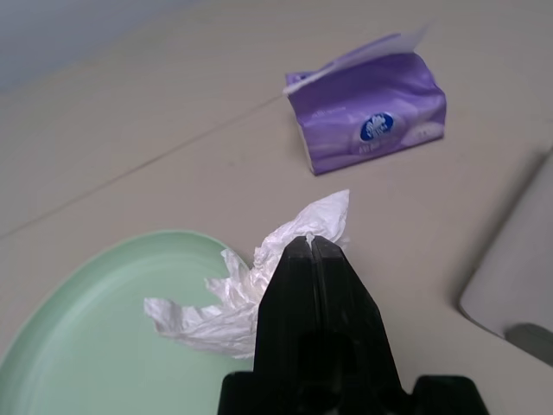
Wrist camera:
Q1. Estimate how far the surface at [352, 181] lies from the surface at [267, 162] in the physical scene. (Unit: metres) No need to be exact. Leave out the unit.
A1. 0.09

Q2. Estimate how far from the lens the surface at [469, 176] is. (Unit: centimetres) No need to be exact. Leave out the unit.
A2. 26

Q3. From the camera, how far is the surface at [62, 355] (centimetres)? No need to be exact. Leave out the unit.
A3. 24

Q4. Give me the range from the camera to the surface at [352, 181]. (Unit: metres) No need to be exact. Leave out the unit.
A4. 0.29

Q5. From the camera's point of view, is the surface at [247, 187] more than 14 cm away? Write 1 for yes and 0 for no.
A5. 1

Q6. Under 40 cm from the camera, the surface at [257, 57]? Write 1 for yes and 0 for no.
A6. 0

